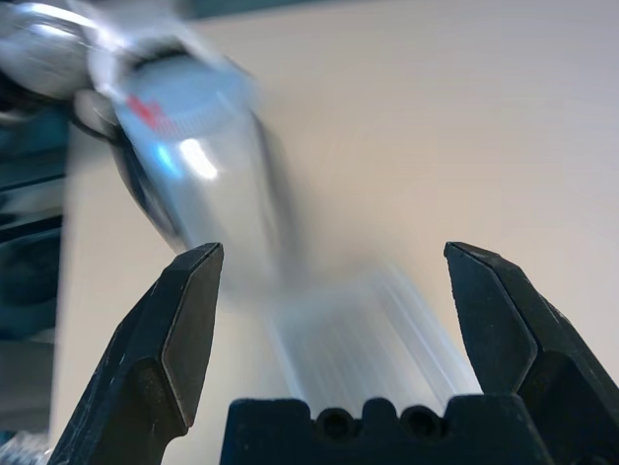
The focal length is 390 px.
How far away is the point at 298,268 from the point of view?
1.051ft

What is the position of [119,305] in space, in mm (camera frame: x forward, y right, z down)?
(297, -146, 56)

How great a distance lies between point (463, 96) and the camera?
49.5cm

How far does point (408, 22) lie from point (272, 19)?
0.23 m

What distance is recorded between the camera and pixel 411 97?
1.625 ft

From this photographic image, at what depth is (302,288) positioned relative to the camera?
0.31m

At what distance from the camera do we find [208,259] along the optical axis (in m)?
0.11

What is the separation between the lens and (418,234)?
34.3cm

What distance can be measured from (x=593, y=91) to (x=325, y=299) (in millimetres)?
461

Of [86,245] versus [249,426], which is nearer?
[249,426]

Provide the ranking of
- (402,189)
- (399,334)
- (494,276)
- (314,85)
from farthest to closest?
1. (314,85)
2. (402,189)
3. (399,334)
4. (494,276)

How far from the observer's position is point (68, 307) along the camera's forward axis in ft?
0.96

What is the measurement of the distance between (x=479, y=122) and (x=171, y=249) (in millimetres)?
368

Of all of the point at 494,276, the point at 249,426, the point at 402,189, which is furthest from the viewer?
the point at 402,189

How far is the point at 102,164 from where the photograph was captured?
16.30 inches

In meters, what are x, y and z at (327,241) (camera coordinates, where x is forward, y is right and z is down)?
(0.339, 0.016, 0.008)

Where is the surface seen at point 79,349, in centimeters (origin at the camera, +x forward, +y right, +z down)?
(27.2, -16.3, 8.3)

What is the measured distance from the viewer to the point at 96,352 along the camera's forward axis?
0.889 ft

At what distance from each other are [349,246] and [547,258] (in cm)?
16.4

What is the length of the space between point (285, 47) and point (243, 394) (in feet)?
1.73

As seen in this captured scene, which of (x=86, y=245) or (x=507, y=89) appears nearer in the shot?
(x=86, y=245)

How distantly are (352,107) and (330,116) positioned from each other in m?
0.03

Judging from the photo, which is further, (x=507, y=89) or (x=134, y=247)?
(x=507, y=89)
